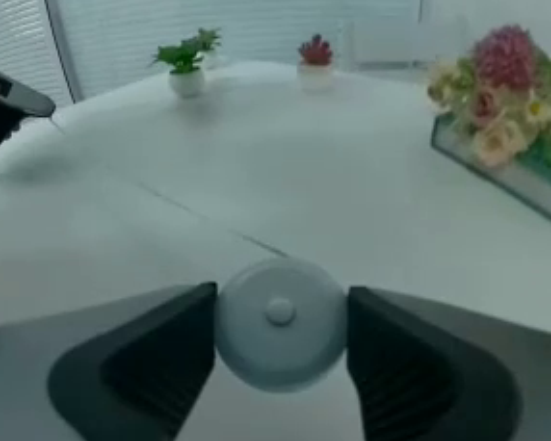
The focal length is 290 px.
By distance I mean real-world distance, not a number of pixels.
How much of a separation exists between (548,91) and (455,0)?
65.3 centimetres

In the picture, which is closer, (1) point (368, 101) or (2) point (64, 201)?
(2) point (64, 201)

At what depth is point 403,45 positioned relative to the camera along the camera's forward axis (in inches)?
24.60

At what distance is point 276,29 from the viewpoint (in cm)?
65.4

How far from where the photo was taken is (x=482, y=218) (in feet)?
0.717

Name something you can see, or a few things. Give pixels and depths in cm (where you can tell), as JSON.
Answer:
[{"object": "thin pale tape", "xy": [214, 224], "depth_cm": 24.0}, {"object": "small round white tape measure", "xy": [278, 341]}]

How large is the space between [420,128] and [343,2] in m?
0.516

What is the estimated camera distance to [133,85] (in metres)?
0.529

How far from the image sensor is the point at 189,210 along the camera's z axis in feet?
0.830

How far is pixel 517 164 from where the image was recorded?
0.212 m

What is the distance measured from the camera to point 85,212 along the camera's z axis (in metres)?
0.255

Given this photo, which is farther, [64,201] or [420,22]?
[420,22]

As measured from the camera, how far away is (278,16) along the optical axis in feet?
2.058

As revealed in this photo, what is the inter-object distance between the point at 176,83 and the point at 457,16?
0.763 m

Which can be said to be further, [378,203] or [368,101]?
[368,101]

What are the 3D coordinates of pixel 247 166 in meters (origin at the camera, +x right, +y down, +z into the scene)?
(-0.029, -0.055, 0.297)

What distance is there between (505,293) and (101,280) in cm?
28.2

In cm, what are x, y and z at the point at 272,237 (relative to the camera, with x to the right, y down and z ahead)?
(-0.2, 1.4, 22.7)
